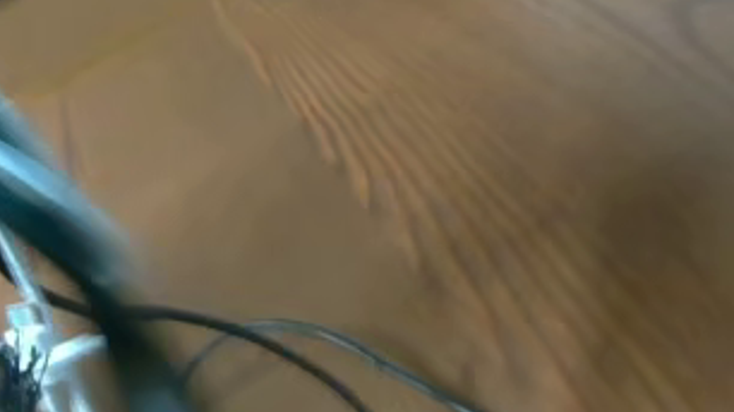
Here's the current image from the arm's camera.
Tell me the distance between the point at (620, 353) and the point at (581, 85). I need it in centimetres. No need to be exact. ~20 cm
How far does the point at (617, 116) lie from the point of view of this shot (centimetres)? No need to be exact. About 45 cm.
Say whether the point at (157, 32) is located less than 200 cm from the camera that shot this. yes
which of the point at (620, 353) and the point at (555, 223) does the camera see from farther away the point at (555, 223)
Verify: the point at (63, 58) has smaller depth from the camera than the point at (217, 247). no
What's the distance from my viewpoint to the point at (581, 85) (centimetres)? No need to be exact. About 49 cm.
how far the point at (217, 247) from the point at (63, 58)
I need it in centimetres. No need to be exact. About 47 cm, straight-line.
